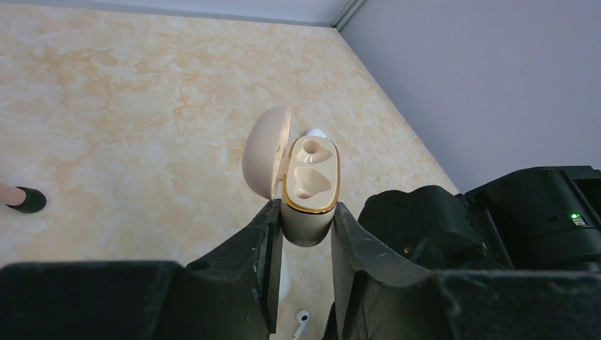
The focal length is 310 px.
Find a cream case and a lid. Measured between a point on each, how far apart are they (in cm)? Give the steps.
Cream case: pixel (305, 166), depth ≈ 12.4 cm
Lid: pixel (268, 136), depth ≈ 12.0 cm
Difference in the image plane ≈ 1.9 cm
Depth difference = 12.4 - 12.0 = 0.4 cm
Total distance = √(difference in the image plane² + depth difference²) = √(1.9² + 0.4²) = 1.9 cm
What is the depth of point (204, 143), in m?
0.397
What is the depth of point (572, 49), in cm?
63.5
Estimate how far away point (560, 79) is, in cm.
65.9
